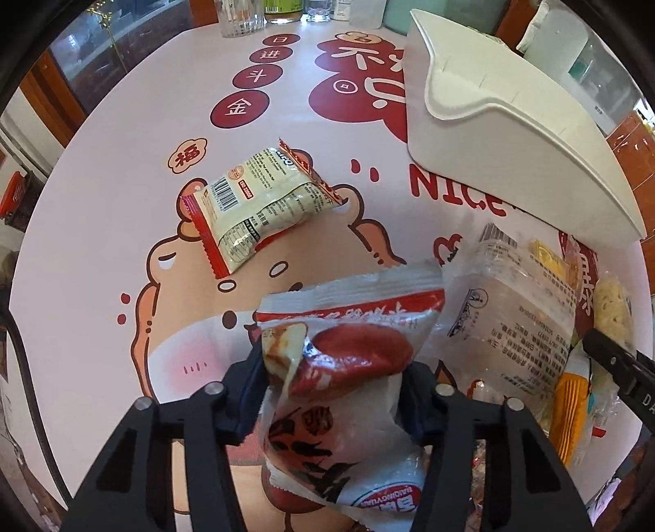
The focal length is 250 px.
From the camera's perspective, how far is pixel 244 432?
0.066 m

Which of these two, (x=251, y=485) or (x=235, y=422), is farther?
(x=251, y=485)

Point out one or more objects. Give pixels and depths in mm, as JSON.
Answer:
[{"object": "pink cloth", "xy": [122, 196], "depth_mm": 153}]

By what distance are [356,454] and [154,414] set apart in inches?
2.79

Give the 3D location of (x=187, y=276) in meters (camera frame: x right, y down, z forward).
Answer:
(-0.085, 0.000, 0.138)

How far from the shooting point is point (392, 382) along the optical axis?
0.079 m

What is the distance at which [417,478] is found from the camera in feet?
0.208

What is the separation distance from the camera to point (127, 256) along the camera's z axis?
139 mm

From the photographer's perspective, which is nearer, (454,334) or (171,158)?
(454,334)

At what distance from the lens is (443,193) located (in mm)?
167

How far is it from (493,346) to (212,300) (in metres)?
0.152

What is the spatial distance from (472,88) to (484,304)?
32.4cm

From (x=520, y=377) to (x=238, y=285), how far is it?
0.166 m

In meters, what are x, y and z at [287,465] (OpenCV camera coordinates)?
(-0.015, 0.073, 0.077)

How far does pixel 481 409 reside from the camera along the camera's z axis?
67 mm

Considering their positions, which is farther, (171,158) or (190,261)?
(171,158)

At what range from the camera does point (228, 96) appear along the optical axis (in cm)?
19.0

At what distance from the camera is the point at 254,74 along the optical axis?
20.4cm
